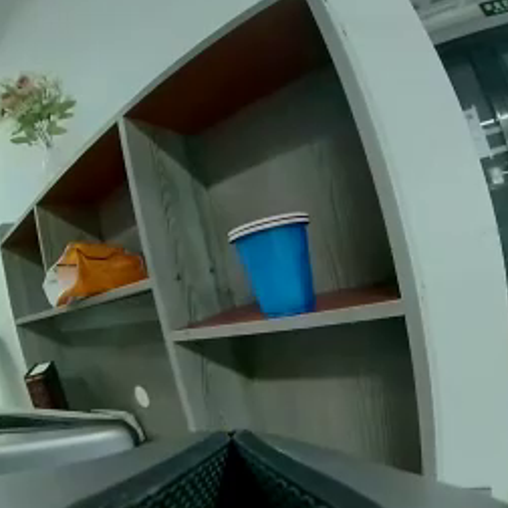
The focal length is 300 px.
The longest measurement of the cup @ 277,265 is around 0.083m.
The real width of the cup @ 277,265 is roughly 0.057m.
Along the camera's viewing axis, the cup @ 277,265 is 0.249m out.
